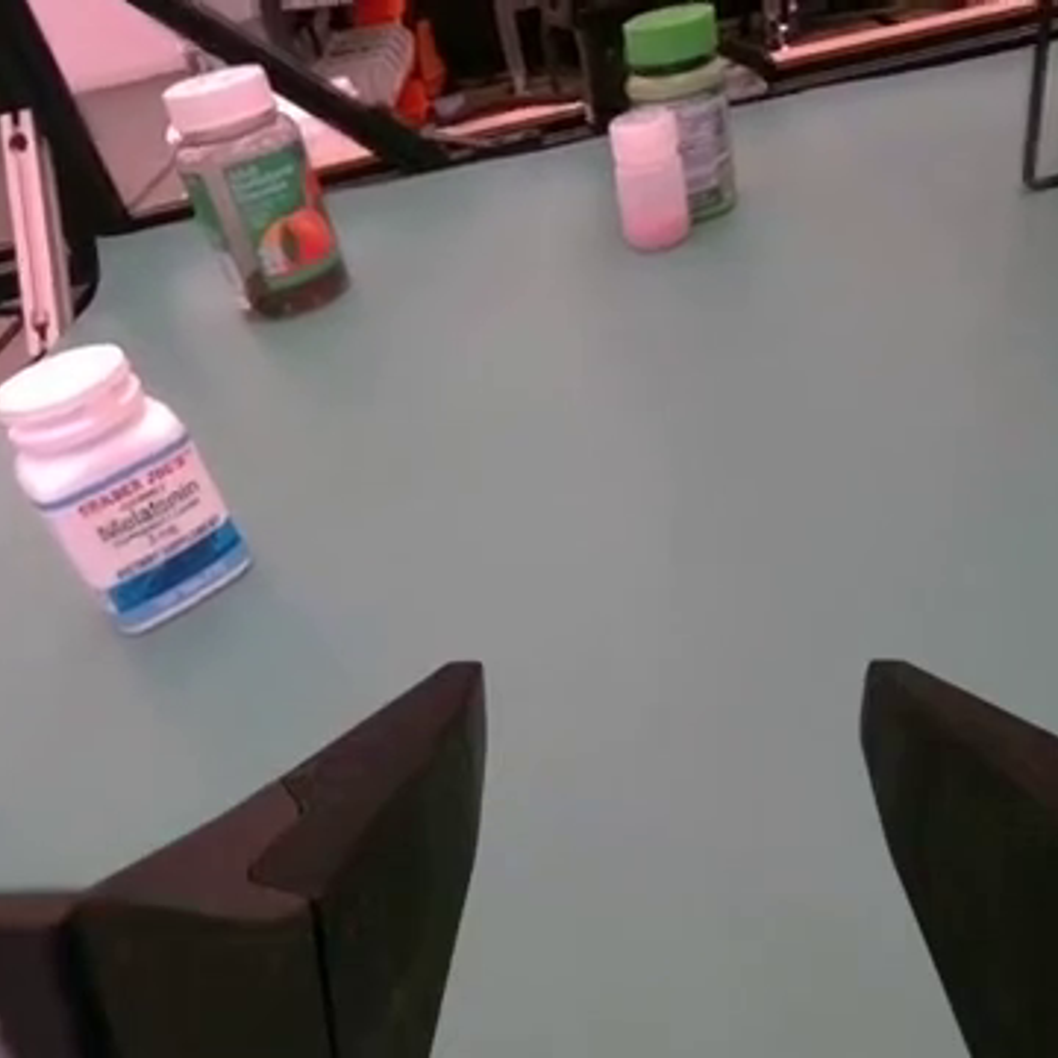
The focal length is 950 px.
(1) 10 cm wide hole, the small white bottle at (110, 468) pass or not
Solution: Yep
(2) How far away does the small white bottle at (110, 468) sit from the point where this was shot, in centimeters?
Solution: 28.5 cm or so.
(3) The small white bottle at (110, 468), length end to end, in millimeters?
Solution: I'd say 87 mm.
